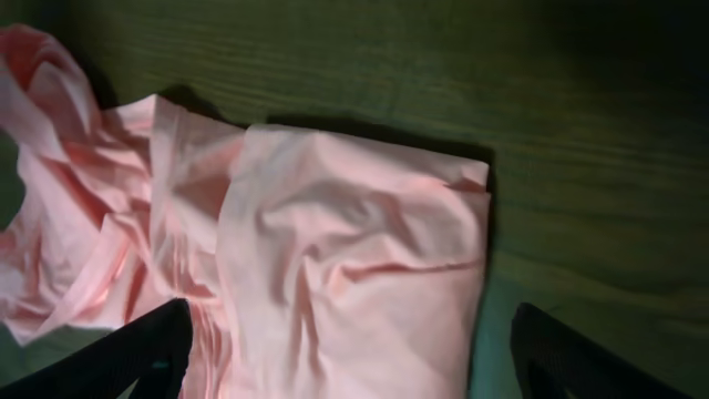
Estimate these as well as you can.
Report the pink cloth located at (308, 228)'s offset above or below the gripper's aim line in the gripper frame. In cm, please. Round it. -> down by 4
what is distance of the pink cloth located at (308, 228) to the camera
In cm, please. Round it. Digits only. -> 22
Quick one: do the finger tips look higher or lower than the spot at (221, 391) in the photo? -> Higher.
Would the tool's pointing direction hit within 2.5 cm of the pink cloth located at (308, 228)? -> No.
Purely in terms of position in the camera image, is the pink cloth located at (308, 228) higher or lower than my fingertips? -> Higher.
